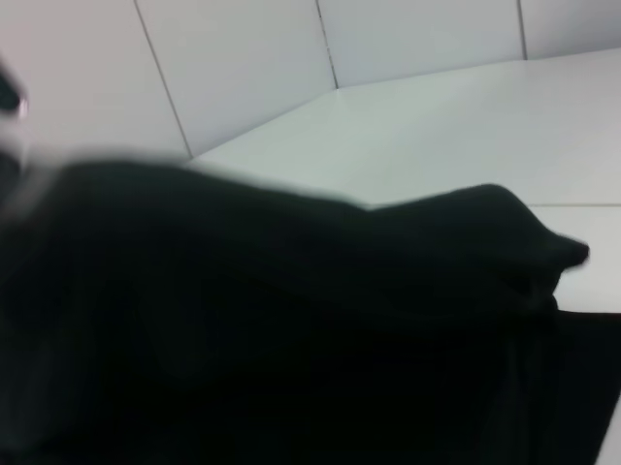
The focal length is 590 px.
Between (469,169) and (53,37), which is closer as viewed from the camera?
(469,169)

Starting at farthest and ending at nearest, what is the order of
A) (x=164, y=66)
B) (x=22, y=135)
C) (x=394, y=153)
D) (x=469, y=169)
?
(x=164, y=66)
(x=22, y=135)
(x=394, y=153)
(x=469, y=169)

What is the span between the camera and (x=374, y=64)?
3.910ft

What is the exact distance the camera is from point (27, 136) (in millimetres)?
842

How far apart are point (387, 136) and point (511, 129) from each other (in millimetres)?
178

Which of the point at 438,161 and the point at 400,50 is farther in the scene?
the point at 400,50

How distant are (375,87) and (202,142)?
0.364m

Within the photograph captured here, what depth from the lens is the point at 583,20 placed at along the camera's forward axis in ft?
3.021

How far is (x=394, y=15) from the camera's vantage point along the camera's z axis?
1114mm

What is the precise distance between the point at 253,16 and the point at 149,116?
0.293 meters

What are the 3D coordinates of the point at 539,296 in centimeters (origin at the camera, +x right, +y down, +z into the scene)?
(12.6, 3.6, 33.5)

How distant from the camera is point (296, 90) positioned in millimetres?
1189

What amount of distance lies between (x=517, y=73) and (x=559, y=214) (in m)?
0.581

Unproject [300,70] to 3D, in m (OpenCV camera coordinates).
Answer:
(-0.033, -0.332, 1.192)

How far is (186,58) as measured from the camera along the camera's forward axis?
100.8 centimetres

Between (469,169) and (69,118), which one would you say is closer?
(469,169)

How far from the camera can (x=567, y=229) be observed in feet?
1.331

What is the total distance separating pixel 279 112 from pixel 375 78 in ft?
0.693

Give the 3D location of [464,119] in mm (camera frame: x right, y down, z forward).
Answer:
(191, -149, 764)

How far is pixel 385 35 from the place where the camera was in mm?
1144

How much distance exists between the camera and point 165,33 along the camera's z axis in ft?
3.199

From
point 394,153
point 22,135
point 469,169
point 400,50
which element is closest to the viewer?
point 469,169

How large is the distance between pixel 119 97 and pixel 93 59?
0.216 ft
